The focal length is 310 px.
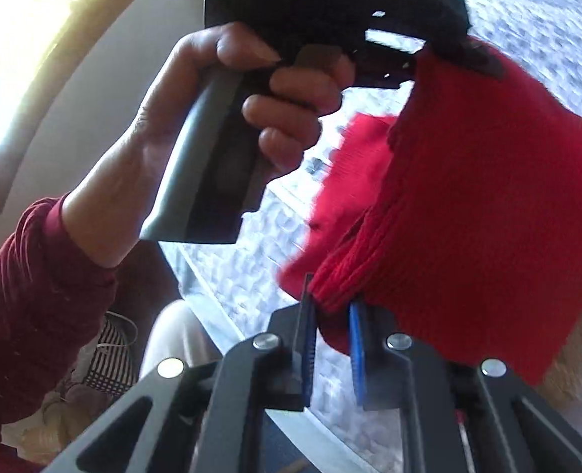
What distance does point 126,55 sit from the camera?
0.92 m

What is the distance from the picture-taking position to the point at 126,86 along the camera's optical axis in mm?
976

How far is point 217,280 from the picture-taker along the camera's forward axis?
369 mm

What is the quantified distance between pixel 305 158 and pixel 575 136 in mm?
293

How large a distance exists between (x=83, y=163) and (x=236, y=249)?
3.399 ft

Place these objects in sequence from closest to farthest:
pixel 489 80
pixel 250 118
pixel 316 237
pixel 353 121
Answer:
1. pixel 250 118
2. pixel 489 80
3. pixel 316 237
4. pixel 353 121

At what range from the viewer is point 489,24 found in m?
0.30

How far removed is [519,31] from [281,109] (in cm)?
43.4

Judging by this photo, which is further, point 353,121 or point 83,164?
point 83,164

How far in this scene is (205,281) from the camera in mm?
384

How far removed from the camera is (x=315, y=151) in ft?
1.19

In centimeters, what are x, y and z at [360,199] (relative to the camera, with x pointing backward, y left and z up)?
(-28.5, -6.5, 3.5)

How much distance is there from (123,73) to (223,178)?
1.20 metres

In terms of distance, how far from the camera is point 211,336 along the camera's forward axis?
0.39 m

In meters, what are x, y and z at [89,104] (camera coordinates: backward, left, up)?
(-0.913, 0.792, 0.472)

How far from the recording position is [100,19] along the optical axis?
770 mm

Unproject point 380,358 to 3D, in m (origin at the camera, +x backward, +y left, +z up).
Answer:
(-0.079, -0.024, -0.035)

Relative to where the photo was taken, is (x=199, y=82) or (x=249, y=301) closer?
(x=199, y=82)

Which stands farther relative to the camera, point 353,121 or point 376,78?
point 353,121

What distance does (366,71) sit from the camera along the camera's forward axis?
18.7 cm

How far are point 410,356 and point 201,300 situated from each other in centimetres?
37.6

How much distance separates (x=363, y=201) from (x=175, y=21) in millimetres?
1199

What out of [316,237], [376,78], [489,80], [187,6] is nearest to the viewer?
[489,80]
